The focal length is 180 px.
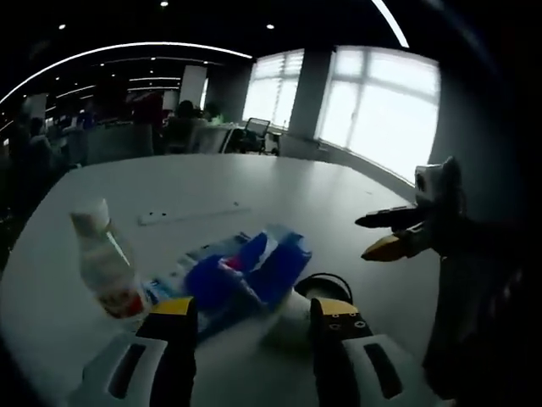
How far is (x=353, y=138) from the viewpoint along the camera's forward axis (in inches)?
82.49

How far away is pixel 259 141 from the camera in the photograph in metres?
2.739

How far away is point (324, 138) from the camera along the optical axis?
2.496 m

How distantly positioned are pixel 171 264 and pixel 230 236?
0.135 metres

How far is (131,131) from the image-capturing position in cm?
82.5

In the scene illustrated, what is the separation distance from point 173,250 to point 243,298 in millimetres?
163

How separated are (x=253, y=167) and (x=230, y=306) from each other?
24.40 inches

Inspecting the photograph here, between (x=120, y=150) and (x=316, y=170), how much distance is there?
118.1 centimetres

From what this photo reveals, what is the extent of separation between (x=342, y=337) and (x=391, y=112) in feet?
8.037

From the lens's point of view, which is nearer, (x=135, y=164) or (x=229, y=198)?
(x=229, y=198)

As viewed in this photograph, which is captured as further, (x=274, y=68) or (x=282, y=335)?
(x=274, y=68)

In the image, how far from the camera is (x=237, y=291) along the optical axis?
23.5 centimetres

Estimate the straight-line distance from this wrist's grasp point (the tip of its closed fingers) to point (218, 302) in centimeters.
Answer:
13.8

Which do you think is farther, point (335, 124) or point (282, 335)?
point (335, 124)

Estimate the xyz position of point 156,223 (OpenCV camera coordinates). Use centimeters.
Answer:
(-24.5, 2.0, 35.3)

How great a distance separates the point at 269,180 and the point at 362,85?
2.353 meters

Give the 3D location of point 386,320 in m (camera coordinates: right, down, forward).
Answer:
(0.217, 0.188, 0.226)

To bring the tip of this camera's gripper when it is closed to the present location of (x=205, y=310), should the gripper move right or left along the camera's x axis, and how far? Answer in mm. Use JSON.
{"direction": "left", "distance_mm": 79}

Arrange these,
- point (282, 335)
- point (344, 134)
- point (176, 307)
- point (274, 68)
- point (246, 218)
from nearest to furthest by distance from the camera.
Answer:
point (176, 307), point (282, 335), point (246, 218), point (344, 134), point (274, 68)

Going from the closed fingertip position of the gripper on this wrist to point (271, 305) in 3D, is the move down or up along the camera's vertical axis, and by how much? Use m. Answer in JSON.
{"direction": "down", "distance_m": 0.076}

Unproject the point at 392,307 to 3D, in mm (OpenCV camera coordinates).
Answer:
(246, 178, 248)

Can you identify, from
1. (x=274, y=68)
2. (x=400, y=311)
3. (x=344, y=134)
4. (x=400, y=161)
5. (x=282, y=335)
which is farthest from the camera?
(x=274, y=68)

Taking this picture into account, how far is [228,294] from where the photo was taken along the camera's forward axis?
0.233 metres

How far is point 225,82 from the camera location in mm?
4054

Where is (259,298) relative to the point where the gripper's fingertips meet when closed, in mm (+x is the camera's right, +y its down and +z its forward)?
(-5, 65, 104)

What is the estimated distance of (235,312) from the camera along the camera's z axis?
0.222m

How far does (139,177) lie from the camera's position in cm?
53.1
